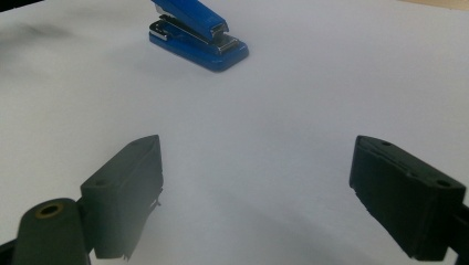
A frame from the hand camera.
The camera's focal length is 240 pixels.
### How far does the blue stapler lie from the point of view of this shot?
10.2 inches

